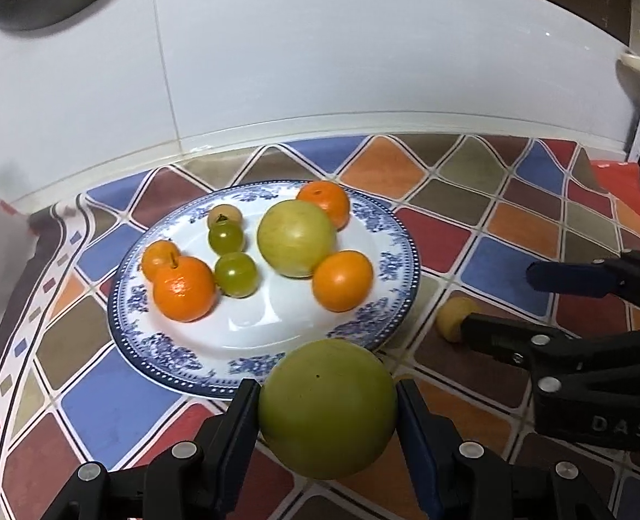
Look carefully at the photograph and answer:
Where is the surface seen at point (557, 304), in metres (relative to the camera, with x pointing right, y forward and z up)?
(0.170, 0.196, -0.027)

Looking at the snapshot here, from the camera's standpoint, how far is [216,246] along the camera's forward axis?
0.232 meters

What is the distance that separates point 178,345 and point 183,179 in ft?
0.635

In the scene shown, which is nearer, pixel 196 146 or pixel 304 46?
pixel 304 46

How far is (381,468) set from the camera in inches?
4.97

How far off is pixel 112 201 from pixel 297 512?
32.5cm

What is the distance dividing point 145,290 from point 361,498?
18.9 centimetres

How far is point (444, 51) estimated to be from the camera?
303mm

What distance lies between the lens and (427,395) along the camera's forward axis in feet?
0.506

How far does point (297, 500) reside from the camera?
0.383 feet

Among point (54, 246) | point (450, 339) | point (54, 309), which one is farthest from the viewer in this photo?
point (54, 246)

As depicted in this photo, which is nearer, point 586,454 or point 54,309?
point 586,454

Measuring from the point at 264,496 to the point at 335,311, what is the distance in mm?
109

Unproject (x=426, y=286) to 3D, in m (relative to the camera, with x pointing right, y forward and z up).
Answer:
(0.071, 0.215, -0.017)

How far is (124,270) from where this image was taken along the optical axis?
0.738ft

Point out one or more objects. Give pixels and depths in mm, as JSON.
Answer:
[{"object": "large green round fruit", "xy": [327, 408], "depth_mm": 89}, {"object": "blue-and-white plate", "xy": [385, 252], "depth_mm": 229}]

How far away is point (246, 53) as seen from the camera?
10.84 inches

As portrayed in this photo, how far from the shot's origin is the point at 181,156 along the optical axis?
31.6 cm
